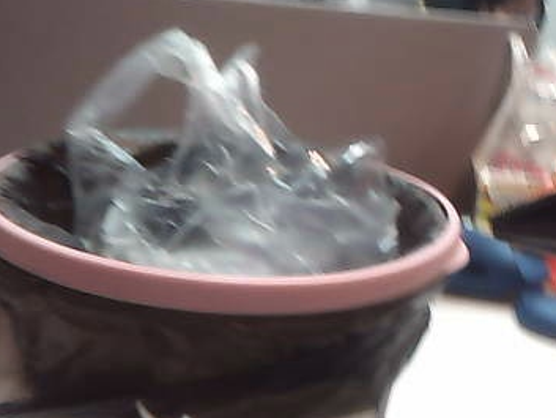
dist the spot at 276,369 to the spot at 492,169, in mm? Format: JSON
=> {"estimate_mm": 795}
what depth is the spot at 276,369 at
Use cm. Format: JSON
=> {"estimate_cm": 30.1}
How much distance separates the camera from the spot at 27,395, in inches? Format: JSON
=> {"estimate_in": 13.3}
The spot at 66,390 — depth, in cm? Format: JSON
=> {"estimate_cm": 32.4}
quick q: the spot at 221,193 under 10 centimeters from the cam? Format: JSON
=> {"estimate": false}
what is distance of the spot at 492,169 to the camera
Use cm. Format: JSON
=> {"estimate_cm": 102.2}
